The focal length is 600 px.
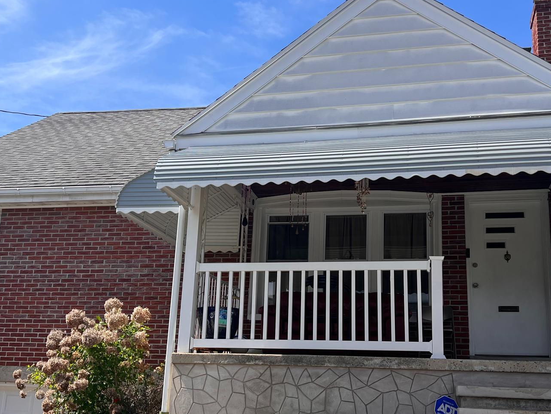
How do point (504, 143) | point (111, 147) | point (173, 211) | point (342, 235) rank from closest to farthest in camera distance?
point (504, 143)
point (173, 211)
point (342, 235)
point (111, 147)

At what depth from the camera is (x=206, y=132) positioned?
772cm

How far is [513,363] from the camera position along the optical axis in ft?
19.5

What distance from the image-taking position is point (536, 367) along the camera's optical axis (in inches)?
233

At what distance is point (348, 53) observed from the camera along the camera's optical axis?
25.0 ft

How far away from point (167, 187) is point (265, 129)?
1422mm

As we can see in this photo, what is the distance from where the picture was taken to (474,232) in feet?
29.4

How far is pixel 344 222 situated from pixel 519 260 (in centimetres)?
263

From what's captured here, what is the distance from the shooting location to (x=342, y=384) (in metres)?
6.32

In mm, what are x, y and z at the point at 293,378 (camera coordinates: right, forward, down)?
(194, 6497, 1889)

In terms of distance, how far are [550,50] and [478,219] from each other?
3.07 m

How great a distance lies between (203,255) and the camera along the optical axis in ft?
29.5

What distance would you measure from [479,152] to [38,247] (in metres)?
7.72

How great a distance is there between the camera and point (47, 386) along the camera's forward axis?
7700mm

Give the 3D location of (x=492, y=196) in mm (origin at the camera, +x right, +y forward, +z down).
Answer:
(3241, 8939, -153)

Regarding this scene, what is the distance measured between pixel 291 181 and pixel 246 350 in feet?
9.96

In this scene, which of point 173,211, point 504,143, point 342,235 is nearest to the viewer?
point 504,143

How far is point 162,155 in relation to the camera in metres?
11.7

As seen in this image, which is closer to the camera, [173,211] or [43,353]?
[173,211]

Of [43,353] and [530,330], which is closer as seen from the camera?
[530,330]

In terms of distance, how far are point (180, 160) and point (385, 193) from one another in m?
3.41

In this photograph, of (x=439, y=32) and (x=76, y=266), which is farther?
(x=76, y=266)

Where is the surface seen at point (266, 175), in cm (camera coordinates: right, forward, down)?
(-10, 683, -36)
